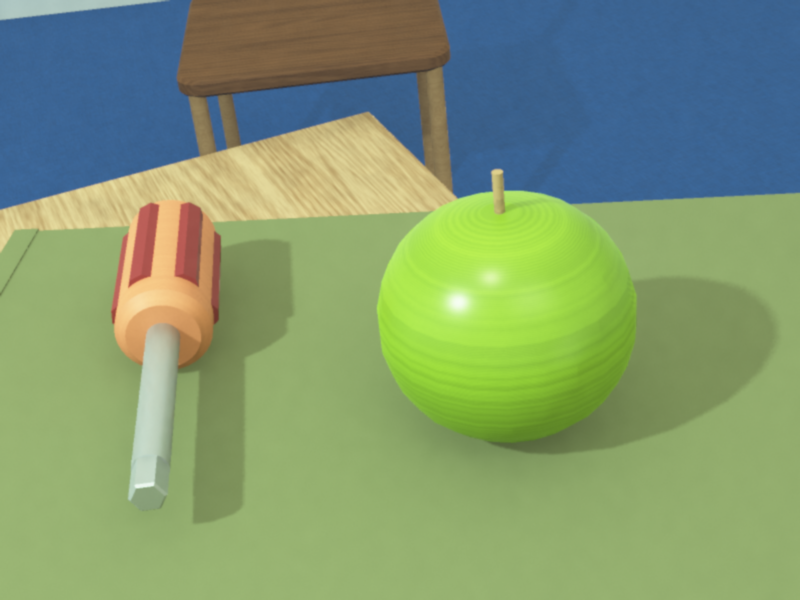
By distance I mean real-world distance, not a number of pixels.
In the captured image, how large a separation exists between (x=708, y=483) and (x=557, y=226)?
0.222 feet

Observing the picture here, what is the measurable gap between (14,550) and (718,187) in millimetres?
2427

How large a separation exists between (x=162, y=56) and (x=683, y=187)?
148.3 centimetres

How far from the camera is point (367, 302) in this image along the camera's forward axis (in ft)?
1.259

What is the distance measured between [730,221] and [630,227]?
2.9 centimetres

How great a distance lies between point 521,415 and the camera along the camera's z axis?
0.300 metres

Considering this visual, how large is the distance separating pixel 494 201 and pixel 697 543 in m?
0.087

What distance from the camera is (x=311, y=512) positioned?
31.1 cm

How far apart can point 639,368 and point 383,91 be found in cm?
284.8

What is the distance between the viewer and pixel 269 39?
2245mm

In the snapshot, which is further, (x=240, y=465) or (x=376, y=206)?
(x=376, y=206)

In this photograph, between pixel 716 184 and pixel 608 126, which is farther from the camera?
pixel 608 126

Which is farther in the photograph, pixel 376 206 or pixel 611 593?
pixel 376 206

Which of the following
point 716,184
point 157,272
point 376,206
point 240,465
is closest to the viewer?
point 240,465

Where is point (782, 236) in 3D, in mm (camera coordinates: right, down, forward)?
(111, -18, 392)

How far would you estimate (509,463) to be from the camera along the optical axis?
0.319 meters

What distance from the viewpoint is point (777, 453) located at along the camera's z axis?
31.3cm

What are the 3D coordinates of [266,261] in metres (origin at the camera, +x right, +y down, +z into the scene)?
(-0.040, -0.012, 0.408)

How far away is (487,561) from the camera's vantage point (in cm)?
29.2

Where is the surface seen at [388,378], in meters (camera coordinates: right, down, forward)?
(-0.003, 0.020, 0.352)

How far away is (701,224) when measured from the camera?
0.402 meters

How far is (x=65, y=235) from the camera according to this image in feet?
1.425

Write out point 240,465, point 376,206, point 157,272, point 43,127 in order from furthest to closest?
1. point 43,127
2. point 376,206
3. point 157,272
4. point 240,465
